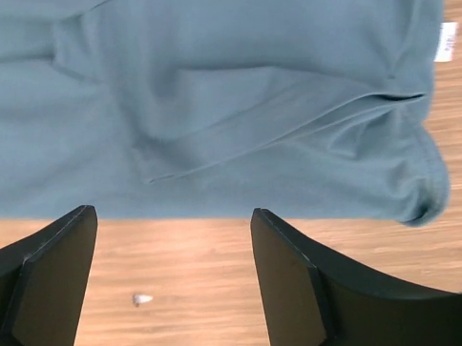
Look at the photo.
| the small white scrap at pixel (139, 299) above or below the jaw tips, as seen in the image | below |
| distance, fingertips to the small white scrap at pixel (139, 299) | 19 cm |
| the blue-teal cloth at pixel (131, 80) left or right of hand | left |
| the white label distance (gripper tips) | 24 cm |
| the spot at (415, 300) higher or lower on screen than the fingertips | lower |
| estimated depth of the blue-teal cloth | 27 cm |
